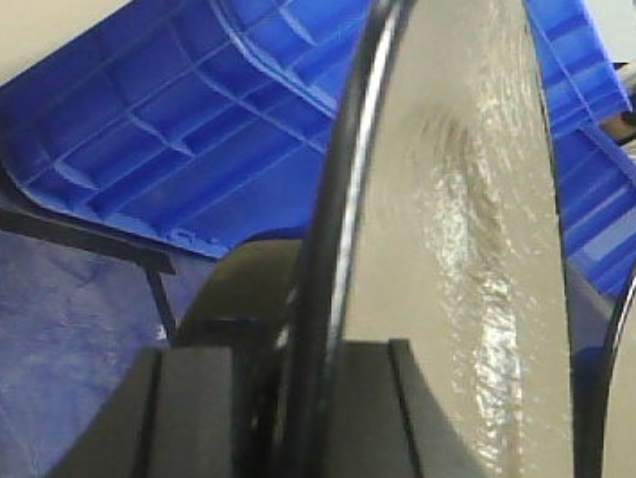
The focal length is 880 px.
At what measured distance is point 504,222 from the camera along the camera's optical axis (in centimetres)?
23.0

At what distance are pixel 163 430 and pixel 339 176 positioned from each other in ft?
0.11

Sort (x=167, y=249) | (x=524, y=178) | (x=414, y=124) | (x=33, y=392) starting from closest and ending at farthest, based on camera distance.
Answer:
(x=414, y=124) < (x=524, y=178) < (x=33, y=392) < (x=167, y=249)

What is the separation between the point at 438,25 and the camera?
0.17 meters

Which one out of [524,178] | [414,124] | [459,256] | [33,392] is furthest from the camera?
[33,392]

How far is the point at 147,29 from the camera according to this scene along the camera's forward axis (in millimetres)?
469

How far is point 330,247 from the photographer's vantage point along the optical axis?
9.7 cm

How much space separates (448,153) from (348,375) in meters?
0.10

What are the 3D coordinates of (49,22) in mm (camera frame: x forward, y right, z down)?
(383, -120, -97)

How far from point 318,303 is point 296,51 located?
0.41 metres

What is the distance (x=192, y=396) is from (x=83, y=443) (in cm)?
1.3

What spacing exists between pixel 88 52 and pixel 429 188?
34.7 centimetres

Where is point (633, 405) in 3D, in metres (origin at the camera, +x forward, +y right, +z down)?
(0.454, 0.157, 0.082)

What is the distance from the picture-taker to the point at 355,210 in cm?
9.9

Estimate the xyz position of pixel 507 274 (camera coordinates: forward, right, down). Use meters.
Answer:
(0.236, 0.050, 0.009)

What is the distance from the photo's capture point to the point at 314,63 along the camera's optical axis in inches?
19.76

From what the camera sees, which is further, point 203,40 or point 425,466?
point 203,40

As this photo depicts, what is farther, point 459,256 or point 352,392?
point 459,256

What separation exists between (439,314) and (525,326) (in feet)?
0.18

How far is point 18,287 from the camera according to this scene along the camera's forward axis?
0.48 metres

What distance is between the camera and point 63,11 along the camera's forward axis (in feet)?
1.25

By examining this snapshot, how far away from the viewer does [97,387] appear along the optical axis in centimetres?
49.6

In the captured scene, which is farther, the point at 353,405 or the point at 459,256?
the point at 459,256
